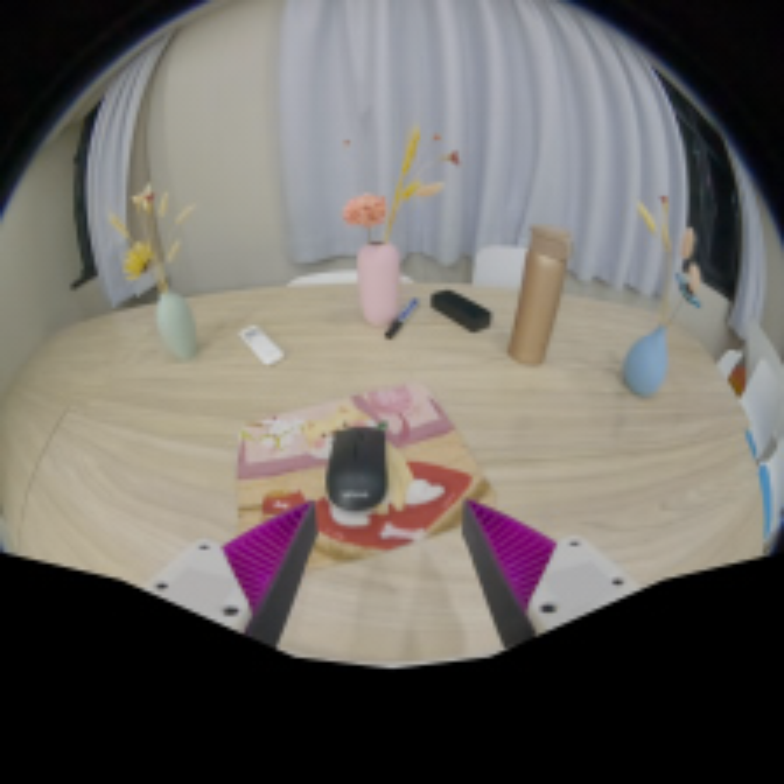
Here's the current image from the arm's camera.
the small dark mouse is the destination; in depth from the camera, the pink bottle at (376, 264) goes closer
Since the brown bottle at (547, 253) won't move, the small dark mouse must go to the right in the image to meet it.
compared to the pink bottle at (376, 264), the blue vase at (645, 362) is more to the right in this shot.
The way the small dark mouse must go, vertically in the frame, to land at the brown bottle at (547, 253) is up.
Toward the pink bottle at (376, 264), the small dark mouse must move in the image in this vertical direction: up.
